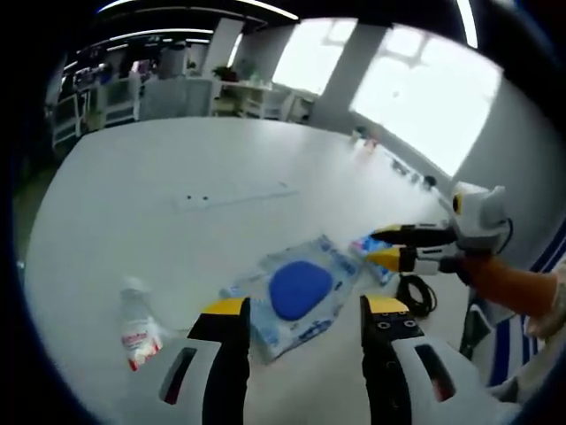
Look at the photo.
The direct distance between pixel (250, 196) and the wipes pack at pixel (296, 292) works out to 22.7 centimeters.
The depth of pixel (309, 104) exceeds that of the wipes pack at pixel (296, 292) by 224.9 centimeters.
Of pixel (294, 86) and pixel (250, 196), the one with the larger depth is pixel (294, 86).
As far as I can tell, pixel (288, 83) is 315.1 centimeters from the camera.
Measured in 3D, the distance from pixel (380, 168) to pixel (364, 181) is 36.1 centimeters.
The image puts pixel (380, 168) at a depth of 96.2 centimeters.
Of pixel (364, 181) and pixel (349, 368), the lower depth value goes to pixel (349, 368).
